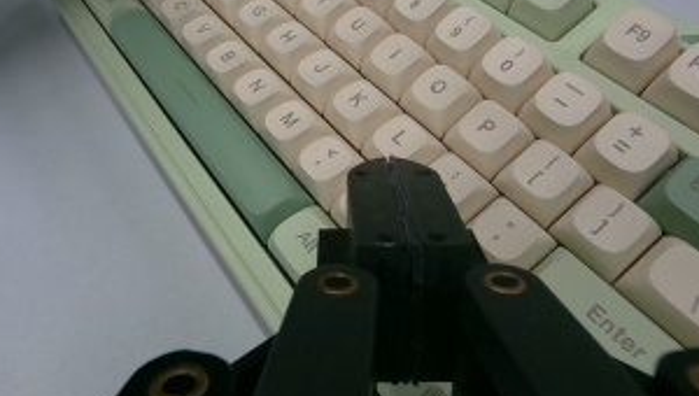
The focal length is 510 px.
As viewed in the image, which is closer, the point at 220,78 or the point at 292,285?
the point at 292,285

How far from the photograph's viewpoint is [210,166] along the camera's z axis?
15.2cm

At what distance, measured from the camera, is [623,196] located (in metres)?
0.119

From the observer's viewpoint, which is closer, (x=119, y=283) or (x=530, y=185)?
(x=530, y=185)

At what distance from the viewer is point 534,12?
148mm

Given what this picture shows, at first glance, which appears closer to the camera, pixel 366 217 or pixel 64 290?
pixel 366 217

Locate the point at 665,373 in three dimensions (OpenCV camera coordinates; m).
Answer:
(0.034, 0.019, 0.055)

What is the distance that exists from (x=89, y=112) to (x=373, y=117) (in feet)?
0.434

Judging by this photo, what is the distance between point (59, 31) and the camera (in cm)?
23.9

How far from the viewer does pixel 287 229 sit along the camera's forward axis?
0.134 metres

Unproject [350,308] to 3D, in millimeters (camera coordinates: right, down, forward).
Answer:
(0, 14, 65)

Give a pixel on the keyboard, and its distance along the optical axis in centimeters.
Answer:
[352,29], 16.1 centimeters

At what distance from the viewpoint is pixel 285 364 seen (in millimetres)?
55

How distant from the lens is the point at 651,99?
0.131 meters

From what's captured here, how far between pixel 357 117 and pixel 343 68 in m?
0.020

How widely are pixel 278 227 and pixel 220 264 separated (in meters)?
0.040

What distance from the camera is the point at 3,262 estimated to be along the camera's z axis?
7.07 inches
